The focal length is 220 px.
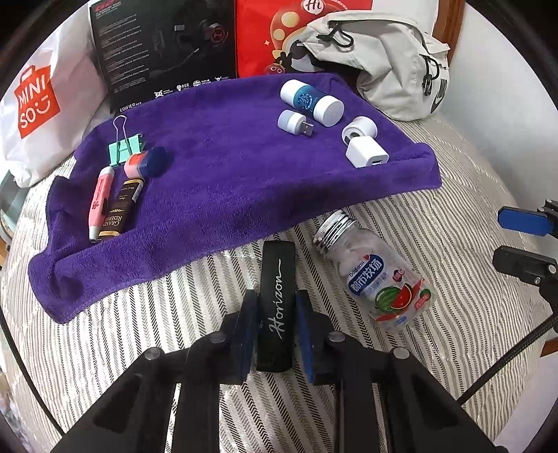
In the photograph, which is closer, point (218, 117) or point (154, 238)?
point (154, 238)

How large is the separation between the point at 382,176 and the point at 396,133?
0.083 metres

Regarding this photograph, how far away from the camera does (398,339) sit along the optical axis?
11.4 cm

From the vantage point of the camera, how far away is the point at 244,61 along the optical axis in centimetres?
23.9

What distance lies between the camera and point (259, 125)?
8.15 inches

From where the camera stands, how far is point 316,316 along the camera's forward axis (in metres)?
0.094

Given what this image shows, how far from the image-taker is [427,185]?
0.584ft

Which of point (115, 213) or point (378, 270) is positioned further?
point (115, 213)

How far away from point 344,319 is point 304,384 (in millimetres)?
47

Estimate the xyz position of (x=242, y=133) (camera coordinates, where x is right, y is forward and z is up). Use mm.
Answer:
(-34, 199, 111)

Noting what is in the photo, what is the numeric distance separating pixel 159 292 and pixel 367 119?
0.791 feet

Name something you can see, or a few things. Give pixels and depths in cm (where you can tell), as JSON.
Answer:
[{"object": "mint binder clip", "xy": [123, 148], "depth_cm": 17.0}, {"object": "flat black case", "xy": [277, 299], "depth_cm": 11.7}, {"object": "clear candy bottle", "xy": [376, 275]}, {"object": "small white USB plug", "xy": [296, 123], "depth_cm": 18.3}, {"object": "pink pen", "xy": [99, 204], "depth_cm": 13.9}, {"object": "white shopping bag", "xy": [38, 105]}]

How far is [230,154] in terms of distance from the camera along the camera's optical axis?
18.2 centimetres

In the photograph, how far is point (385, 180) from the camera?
0.483 ft

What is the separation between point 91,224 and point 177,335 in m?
0.120

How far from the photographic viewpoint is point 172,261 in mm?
124

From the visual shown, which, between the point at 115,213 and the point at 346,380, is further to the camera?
the point at 115,213

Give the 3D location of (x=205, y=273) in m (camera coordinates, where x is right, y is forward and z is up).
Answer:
(-0.046, 0.133, -0.021)
